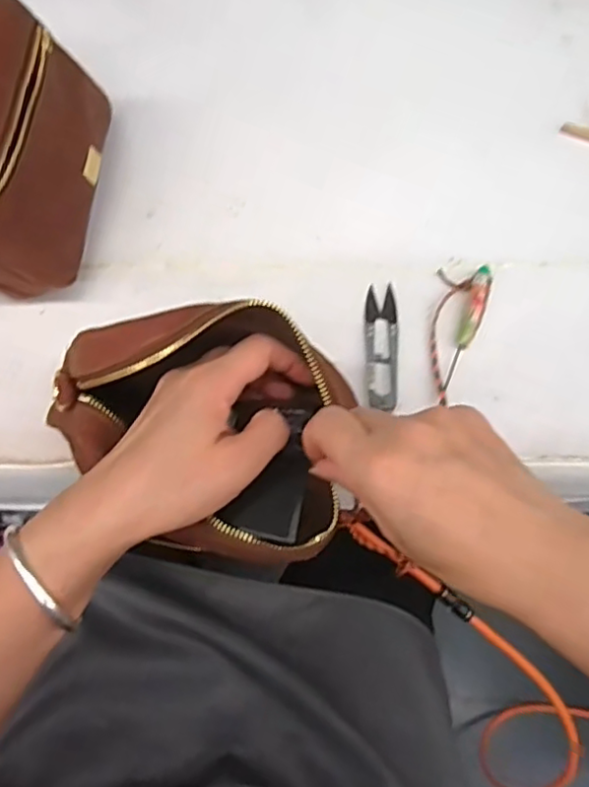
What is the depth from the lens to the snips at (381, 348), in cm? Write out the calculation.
Edges: (388, 284), (388, 412)
True size across the line of sight: about 8.8 cm
Size in pixels = 412 - 284 = 128 px
Focal length: about 630 px
Distance from the camera = focal length * true size / size in pixels = 630 * 8.8 / 128 = 43.3 cm
